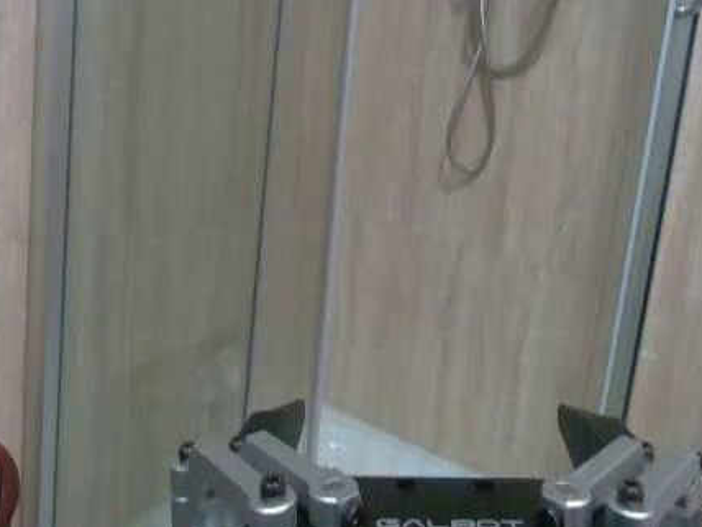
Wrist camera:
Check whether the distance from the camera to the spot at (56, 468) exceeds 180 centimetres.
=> no
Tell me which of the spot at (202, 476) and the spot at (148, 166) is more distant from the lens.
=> the spot at (148, 166)
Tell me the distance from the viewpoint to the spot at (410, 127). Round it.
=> about 141 centimetres
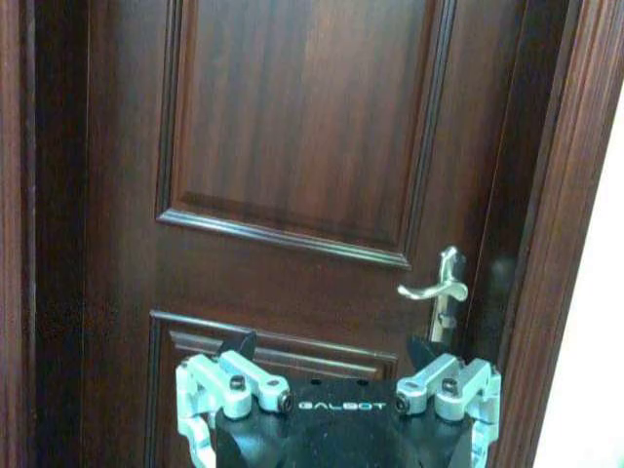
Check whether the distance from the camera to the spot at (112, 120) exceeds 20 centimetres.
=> yes
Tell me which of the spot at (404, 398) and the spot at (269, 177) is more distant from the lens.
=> the spot at (269, 177)
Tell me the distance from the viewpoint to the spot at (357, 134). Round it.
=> about 54 centimetres
